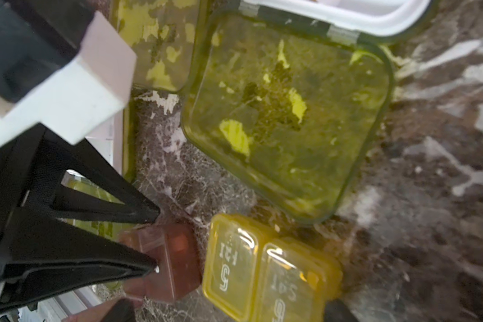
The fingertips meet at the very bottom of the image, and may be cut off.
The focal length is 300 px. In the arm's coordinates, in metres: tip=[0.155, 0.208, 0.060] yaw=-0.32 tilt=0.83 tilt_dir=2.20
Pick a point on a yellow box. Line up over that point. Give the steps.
Yellow box: pixel (239, 236)
Spot straight below the gripper: (280, 280)
Gap right in the picture ~ -0.021 m
Gap up in the picture ~ 0.011 m
Picture right, in the arm's axes = (cos(yaw), sin(yaw)) = (cos(-0.32), sin(-0.32)) = (0.949, -0.315)
Picture up, in the arm's axes = (-sin(yaw), cos(yaw)) = (0.315, 0.949)
Move = gap right * picture right + gap up * picture up = -0.021 * (0.949, -0.315) + 0.011 * (0.315, 0.949) = (-0.016, 0.017) m
New position = tip + move = (0.155, 0.208) + (-0.016, 0.017) = (0.139, 0.225) m
Length of the move = sqrt((-0.016)**2 + 0.017**2) = 0.023 m
Lined up before the move (within 0.02 m)? 0.023 >= 0.02, so no
